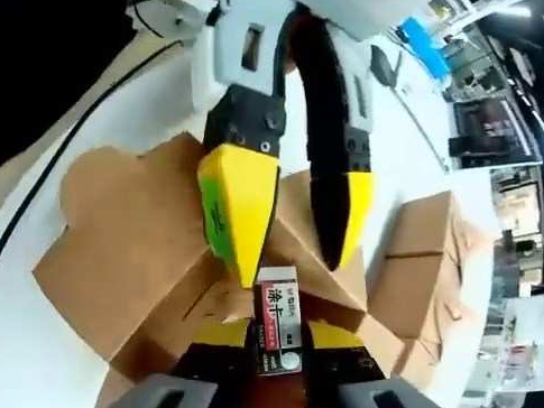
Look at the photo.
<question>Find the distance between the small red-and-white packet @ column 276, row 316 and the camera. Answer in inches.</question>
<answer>4.3</answer>
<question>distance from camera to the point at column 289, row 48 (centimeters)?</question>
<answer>11.8</answer>
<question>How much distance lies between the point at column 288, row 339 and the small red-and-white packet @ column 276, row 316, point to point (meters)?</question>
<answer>0.013</answer>
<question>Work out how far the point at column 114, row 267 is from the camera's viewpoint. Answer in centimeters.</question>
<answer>6.8</answer>
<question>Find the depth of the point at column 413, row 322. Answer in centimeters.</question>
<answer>16.3</answer>
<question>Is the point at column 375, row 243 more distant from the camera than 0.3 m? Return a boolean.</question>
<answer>False</answer>
